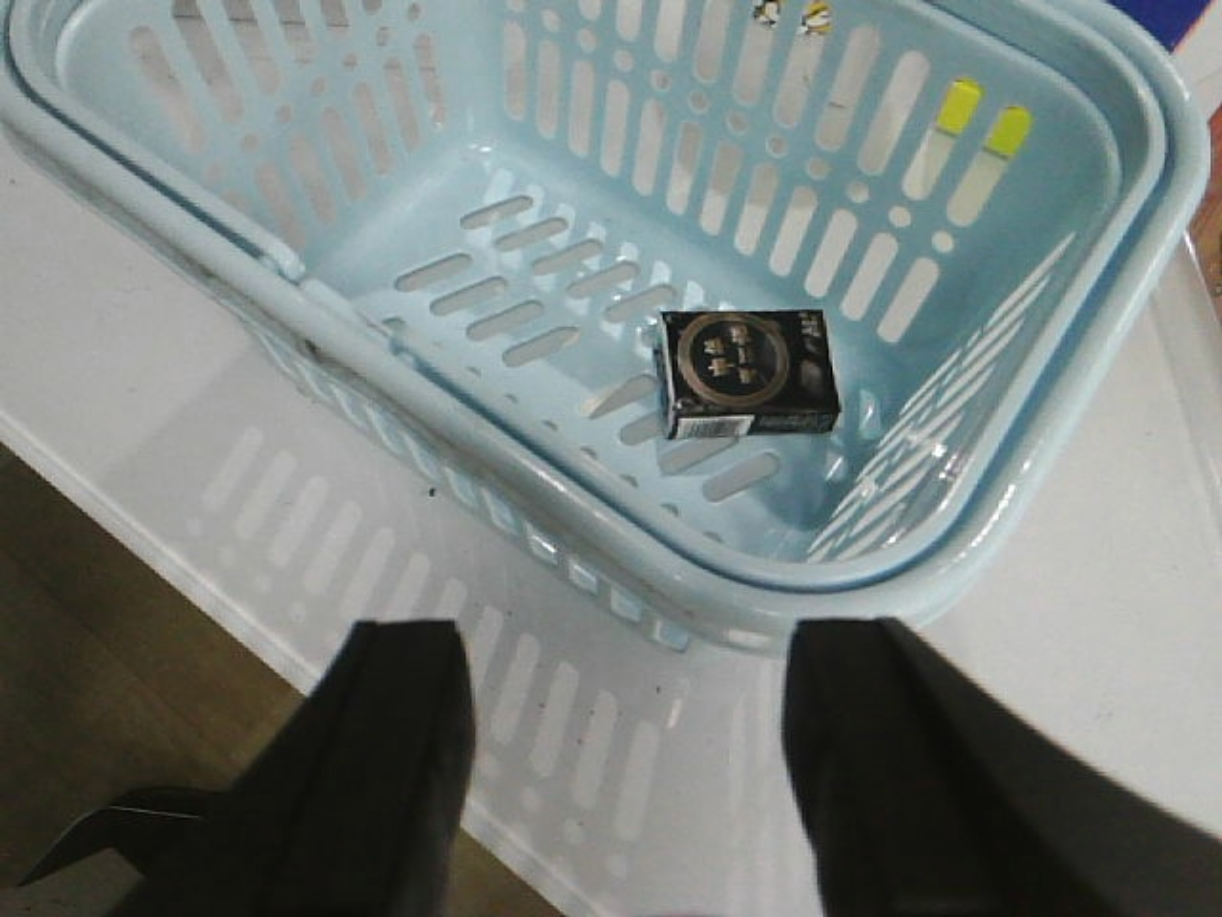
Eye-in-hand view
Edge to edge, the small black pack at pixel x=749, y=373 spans 7.5 centimetres.
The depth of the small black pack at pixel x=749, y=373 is 40.0 centimetres.
